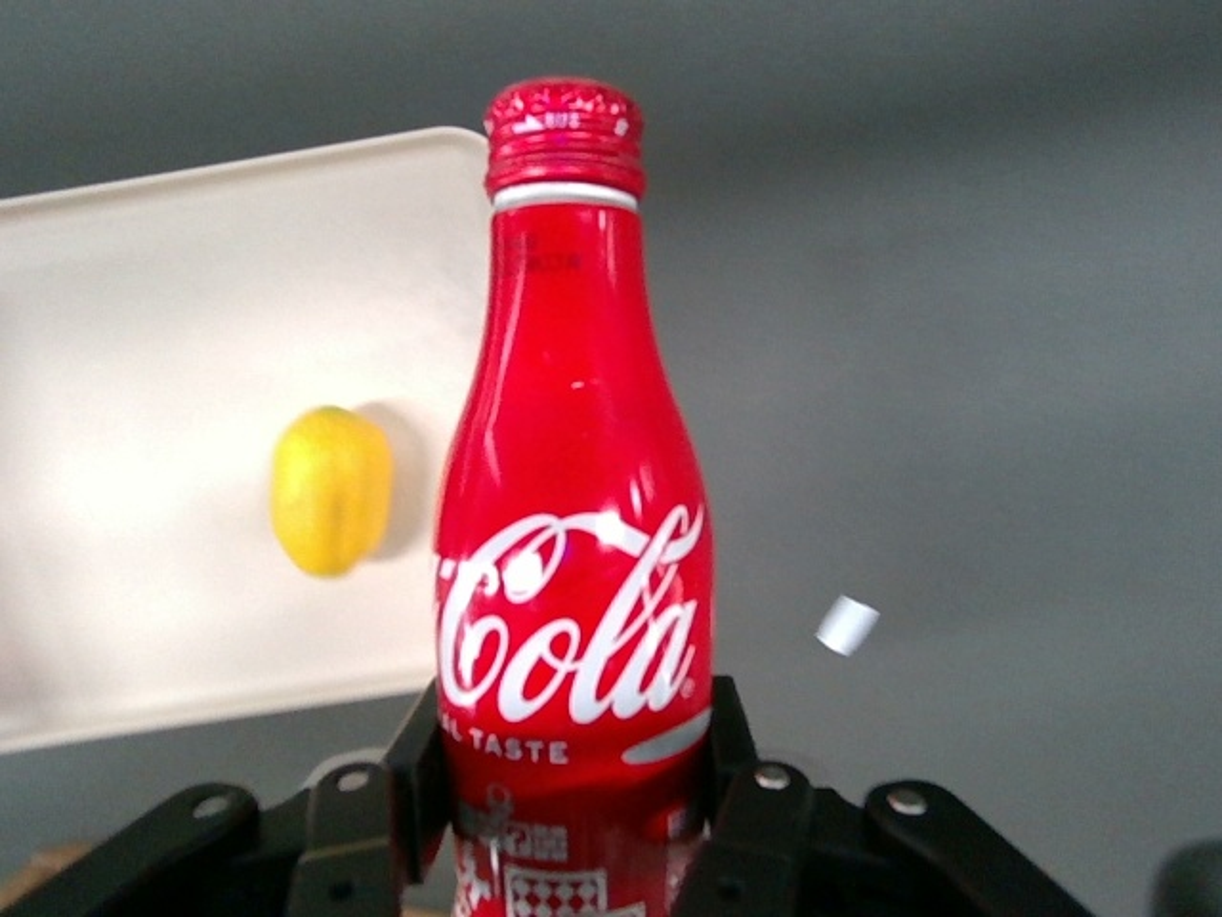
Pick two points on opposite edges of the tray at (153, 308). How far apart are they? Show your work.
Actual size ≈ 28.4 cm
Opposite edges: (244, 161), (244, 715)
Size in pixels = 715 - 161 = 554 px
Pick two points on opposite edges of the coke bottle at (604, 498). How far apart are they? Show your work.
Actual size ≈ 4.4 cm
Opposite edges: (442, 498), (705, 498)
Size in pixels = 705 - 442 = 263 px
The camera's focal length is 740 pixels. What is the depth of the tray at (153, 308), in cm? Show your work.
Distance = focal length × actual size / size in pixels = 740 × 28.4 / 554 = 37.9 cm
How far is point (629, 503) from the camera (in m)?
0.114
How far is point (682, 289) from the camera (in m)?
0.354
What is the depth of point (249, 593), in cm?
38.1
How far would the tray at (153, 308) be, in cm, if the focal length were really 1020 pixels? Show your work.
Distance = focal length × actual size / size in pixels = 1020 × 28.4 / 554 = 52.3 cm
